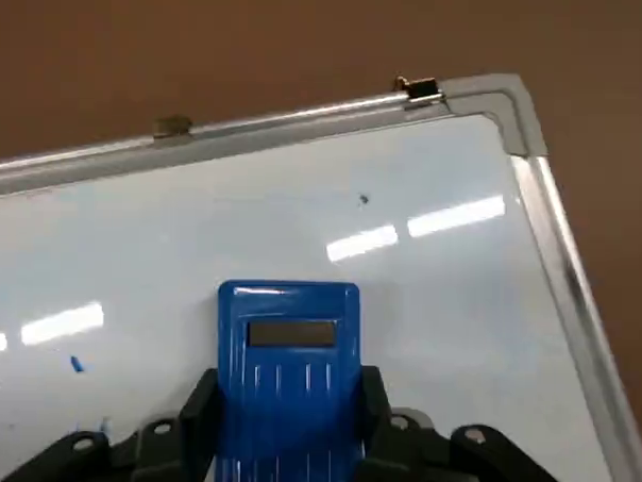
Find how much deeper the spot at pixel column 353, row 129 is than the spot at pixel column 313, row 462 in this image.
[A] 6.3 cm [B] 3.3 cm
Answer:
A
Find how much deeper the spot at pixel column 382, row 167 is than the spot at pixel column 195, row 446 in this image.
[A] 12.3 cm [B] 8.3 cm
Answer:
B
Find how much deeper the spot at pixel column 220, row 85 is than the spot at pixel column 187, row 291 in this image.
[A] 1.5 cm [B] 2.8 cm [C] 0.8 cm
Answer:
B
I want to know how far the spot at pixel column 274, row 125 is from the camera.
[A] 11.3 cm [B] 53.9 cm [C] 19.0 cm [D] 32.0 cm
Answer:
C
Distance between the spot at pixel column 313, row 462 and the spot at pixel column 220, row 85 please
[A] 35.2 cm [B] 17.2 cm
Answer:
B
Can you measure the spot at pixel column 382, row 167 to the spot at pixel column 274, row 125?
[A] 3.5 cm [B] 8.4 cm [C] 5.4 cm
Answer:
C
